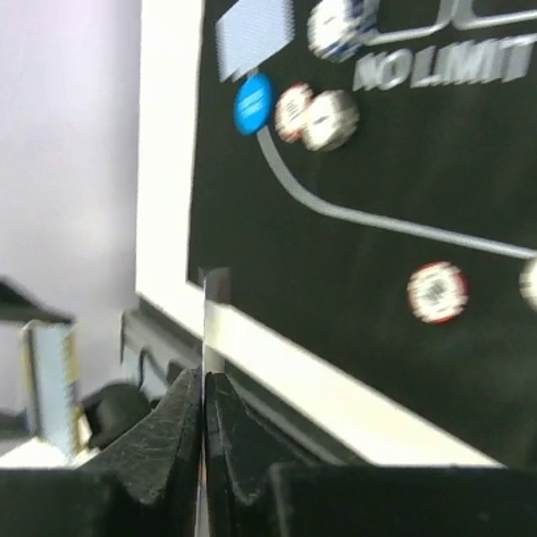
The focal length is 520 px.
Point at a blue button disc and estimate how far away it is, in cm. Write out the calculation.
Location: (253, 103)
Edges: (253, 74), (253, 132)
Apparent size = 132 - 74 = 58 px
Physical size ≈ 5.3 cm
Distance = focal length * physical size / apparent size = 520 * 5.3 / 58 = 47.5 cm
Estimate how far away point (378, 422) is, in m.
0.407
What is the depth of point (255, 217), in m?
0.522
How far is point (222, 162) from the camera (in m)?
0.566
